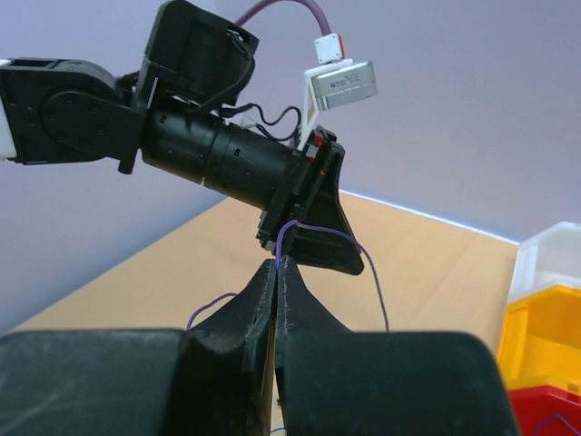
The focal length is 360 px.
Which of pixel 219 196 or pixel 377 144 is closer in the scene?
pixel 377 144

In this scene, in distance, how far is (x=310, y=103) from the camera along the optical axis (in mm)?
244

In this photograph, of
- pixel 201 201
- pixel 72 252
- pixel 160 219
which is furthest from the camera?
pixel 201 201

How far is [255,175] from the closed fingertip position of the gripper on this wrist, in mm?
120

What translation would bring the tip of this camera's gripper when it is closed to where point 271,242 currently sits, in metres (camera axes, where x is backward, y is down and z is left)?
(-0.125, -0.003, 0.010)

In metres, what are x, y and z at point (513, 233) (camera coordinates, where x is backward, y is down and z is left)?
(-0.538, 0.020, -0.335)

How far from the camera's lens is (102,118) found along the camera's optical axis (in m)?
0.220

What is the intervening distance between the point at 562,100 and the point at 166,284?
61.9 cm

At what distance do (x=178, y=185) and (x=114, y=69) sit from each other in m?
0.253

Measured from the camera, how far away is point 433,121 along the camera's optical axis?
530mm

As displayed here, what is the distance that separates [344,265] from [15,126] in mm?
248

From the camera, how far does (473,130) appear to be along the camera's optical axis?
0.496m

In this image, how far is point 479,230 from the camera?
1.886 feet

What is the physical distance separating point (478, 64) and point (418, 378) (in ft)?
1.698

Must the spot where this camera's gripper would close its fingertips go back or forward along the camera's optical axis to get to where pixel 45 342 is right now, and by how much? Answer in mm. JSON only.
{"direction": "back", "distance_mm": 116}

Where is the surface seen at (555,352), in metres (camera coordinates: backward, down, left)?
(-0.384, 0.143, -0.285)

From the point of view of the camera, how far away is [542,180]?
0.470 m

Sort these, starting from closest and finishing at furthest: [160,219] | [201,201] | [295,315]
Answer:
1. [295,315]
2. [160,219]
3. [201,201]

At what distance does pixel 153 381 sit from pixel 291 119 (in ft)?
2.410

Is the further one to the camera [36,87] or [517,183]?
[517,183]

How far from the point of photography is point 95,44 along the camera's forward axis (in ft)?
1.962

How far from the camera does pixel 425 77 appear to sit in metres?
0.502

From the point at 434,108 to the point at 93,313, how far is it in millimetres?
624

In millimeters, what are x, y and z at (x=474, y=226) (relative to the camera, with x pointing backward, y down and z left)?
(-579, 10, -295)

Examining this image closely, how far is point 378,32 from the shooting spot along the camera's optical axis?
1.679ft

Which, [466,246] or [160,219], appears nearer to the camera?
[466,246]

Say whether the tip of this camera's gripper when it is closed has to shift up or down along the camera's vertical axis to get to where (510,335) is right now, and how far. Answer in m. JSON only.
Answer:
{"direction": "down", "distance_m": 0.102}
